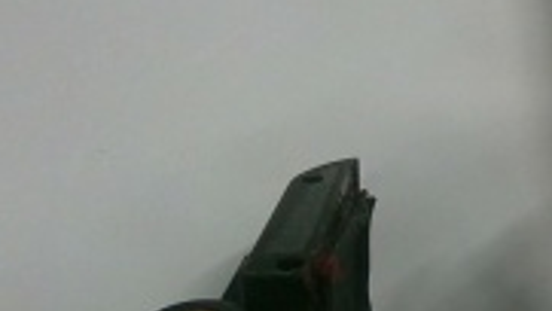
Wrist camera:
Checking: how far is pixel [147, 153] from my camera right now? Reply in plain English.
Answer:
Pixel [147, 153] sits 14.3 cm from the camera.
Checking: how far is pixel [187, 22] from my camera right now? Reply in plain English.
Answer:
Pixel [187, 22] sits 16.3 cm from the camera.
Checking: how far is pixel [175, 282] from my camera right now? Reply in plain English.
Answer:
Pixel [175, 282] sits 12.5 cm from the camera.
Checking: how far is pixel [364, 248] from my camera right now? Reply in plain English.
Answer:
Pixel [364, 248] sits 9.0 cm from the camera.
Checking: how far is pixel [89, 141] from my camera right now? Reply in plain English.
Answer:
Pixel [89, 141] sits 14.8 cm from the camera.
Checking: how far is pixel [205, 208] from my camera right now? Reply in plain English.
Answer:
Pixel [205, 208] sits 13.3 cm from the camera.
